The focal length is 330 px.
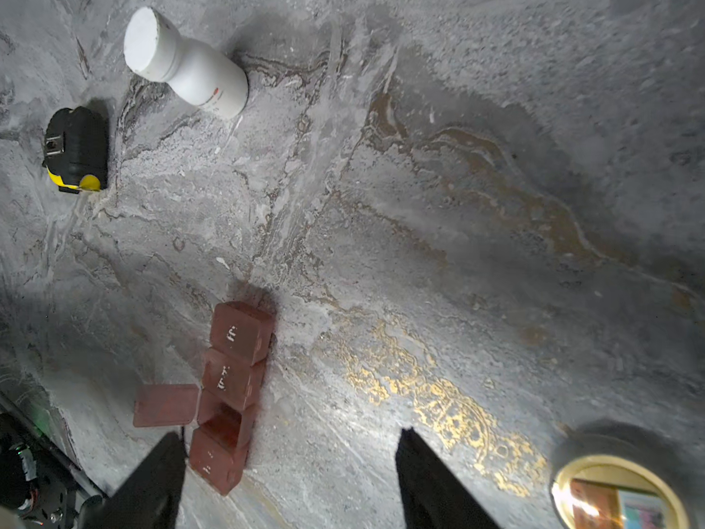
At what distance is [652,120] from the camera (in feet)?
0.490

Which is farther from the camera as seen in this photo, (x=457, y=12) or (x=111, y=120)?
(x=111, y=120)

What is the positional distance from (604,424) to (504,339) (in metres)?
0.045

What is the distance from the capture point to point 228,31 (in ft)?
0.739

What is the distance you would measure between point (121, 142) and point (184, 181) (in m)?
0.101

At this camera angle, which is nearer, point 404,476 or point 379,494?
point 404,476

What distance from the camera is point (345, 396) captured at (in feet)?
0.639

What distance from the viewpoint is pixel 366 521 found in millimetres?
191

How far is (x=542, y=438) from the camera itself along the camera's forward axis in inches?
6.41

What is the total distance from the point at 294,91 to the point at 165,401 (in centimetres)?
20.7

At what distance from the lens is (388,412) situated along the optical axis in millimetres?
186

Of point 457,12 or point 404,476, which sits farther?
point 457,12

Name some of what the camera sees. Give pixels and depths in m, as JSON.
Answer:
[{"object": "worktop", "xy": [497, 182], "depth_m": 0.167}, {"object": "containers", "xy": [234, 380], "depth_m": 0.197}]

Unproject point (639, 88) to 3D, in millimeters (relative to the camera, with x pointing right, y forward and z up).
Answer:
(107, 150, 63)

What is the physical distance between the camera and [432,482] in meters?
0.078

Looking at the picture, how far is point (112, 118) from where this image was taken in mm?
280

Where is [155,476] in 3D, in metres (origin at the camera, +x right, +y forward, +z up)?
(-0.045, 0.068, -0.046)

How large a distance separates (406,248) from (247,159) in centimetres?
12.4
